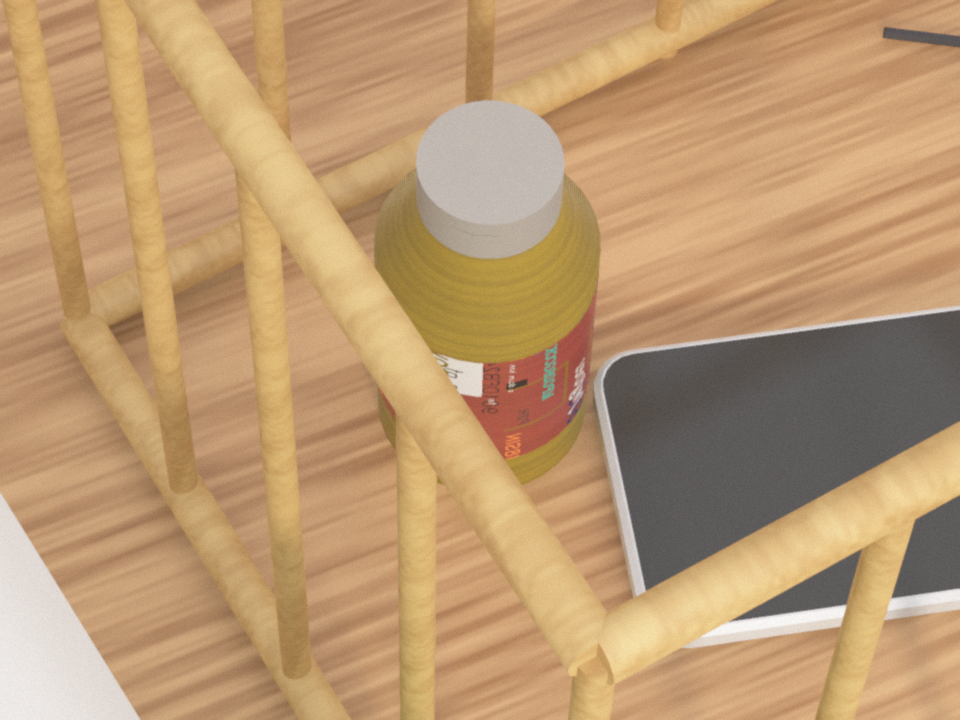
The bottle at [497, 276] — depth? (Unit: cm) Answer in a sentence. It's about 63.6 centimetres away.
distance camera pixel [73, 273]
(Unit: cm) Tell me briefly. Somewhere near 69.4 centimetres.
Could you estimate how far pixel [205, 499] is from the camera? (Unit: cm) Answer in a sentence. It's about 68.9 centimetres away.
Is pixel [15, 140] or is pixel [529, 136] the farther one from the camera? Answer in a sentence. I think pixel [15, 140].
